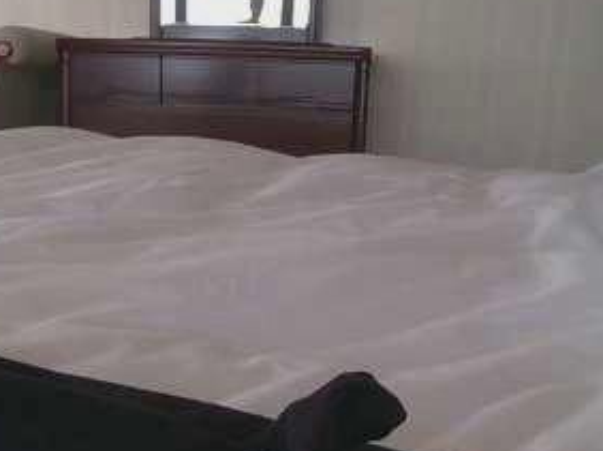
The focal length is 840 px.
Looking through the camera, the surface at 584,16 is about 3.359 m away.
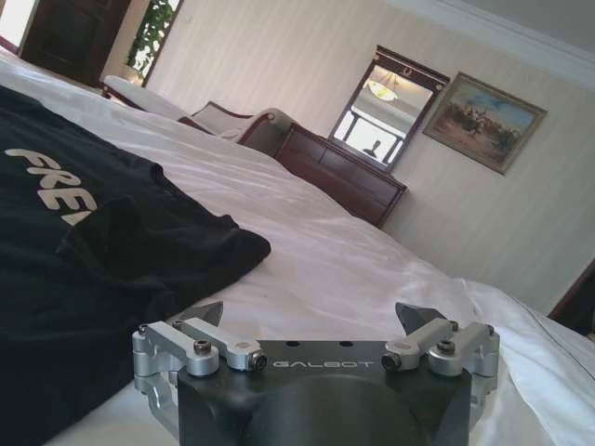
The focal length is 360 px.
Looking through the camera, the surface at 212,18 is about 4.022 m away.
